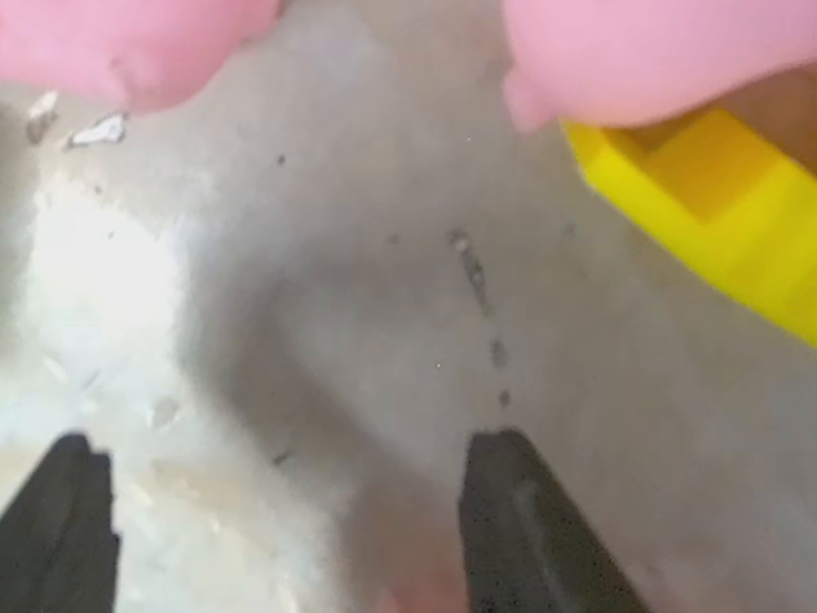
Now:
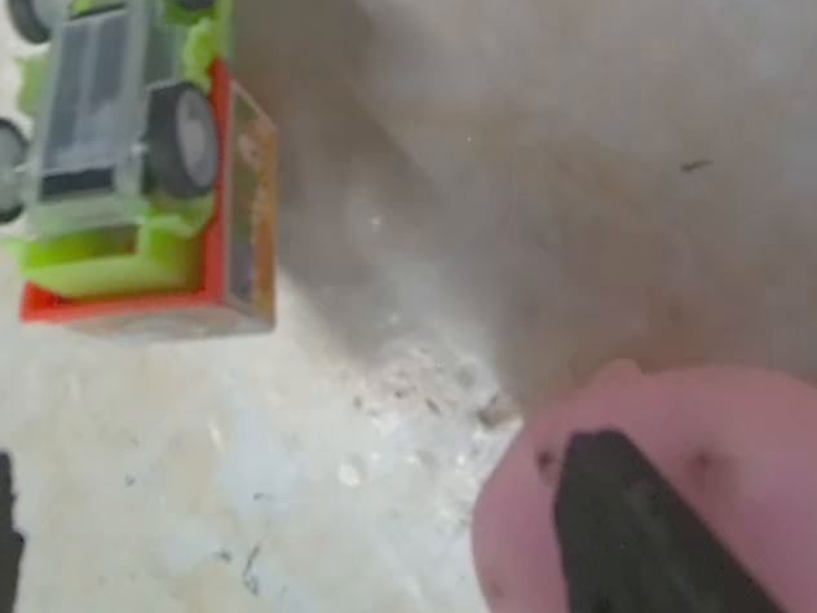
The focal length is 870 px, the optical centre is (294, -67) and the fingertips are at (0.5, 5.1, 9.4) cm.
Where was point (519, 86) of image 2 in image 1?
[101, 409]
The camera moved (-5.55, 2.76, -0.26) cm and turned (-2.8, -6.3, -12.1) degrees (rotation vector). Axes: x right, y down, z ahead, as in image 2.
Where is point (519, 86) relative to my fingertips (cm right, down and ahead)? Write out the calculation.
In image 1: (101, 409)
Lens distortion: small
Corrected for the turn = (101, 409) rotated by (2.8, 6.3, 12.1) degrees = (116, 307)
Parallax in x = 116 - 519 = -403 px
Pixels from centre = 116 - 294 = -178 px
Depth = (focal length * move right - pixels from centre * move ahead) / parallax = (870 * (-5.55) - (-178) * (-0.26)) / (-403) = (-4828.5 - 46.28) / (-403) = -4874.78 / (-403) = 12.1 cm
Right of the camera = (x - centre x) * depth / focal length = (519 - 294) * 12.1 / 870 = 3.1 cm
Down from the camera = (y - centre y) * depth / focal length = (86 - (-67)) * 12.1 / 870 = 2.1 cm
From the fingertips = (right, down, depth) - fingertips = (3.1, 2.1, 12.1) - (0.5, 5.1, 9.4) = (2.6, -3.0, 2.7) cm
Between the fingers? no
